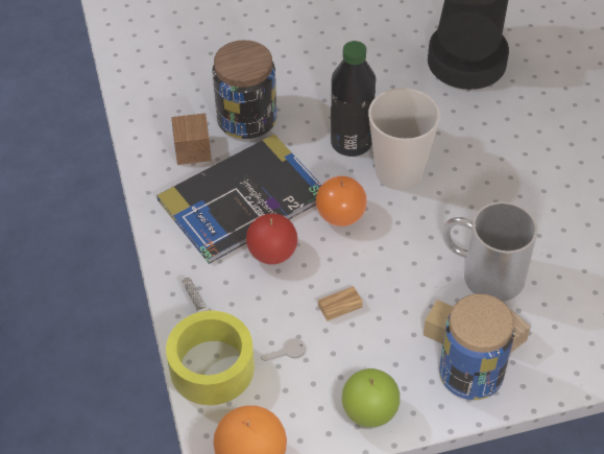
Looking at this photo, what's the depth of the bottle near (352, 101)? (in m) Leave out the unit. 1.52
How far would I have to move to get from the cup near (404, 122) to the bottle near (352, 101) in a straight line? (in m) Leave out the unit. 0.09
Range to the spot at (242, 212)? (in m) Leave out the unit. 1.54
Estimate how far from the lens the spot at (320, 207) is. (in m) Leave out the unit. 1.51
